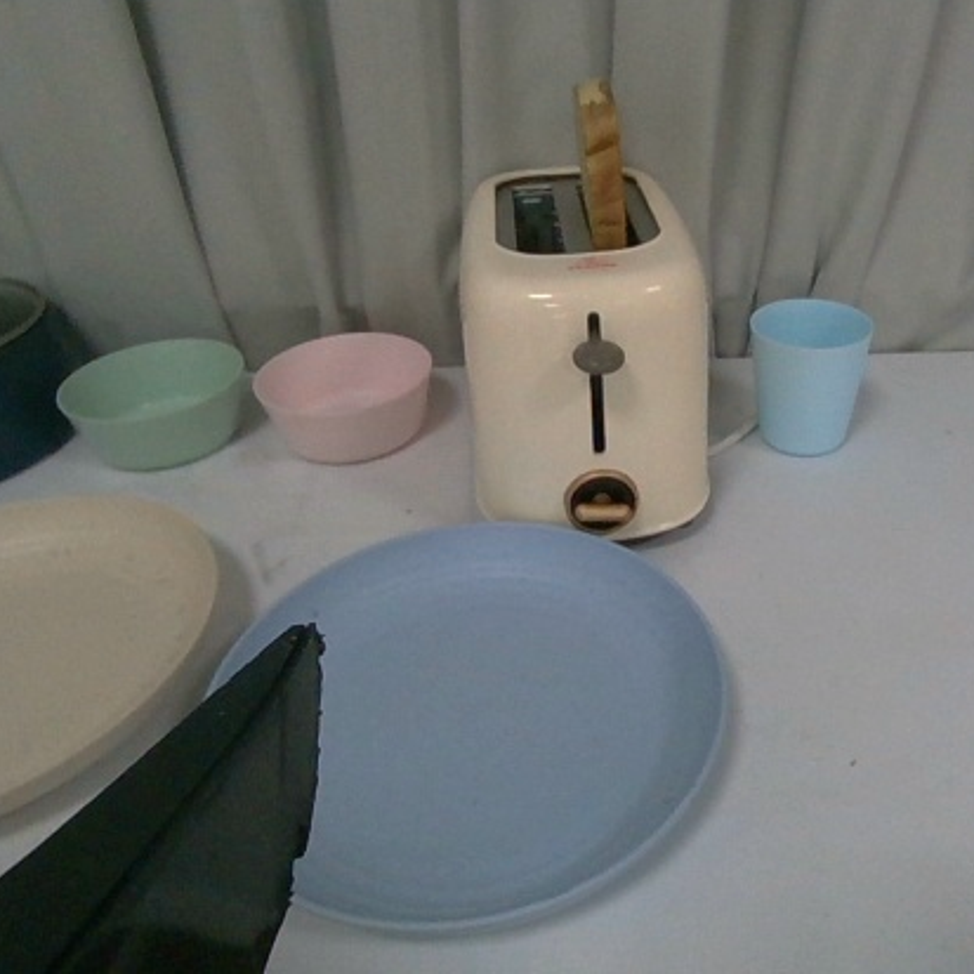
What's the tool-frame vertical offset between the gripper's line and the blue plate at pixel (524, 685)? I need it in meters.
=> Down: 0.258 m.
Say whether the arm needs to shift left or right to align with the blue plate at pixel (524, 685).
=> Left.
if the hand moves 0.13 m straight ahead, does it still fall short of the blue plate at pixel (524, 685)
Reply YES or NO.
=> YES.
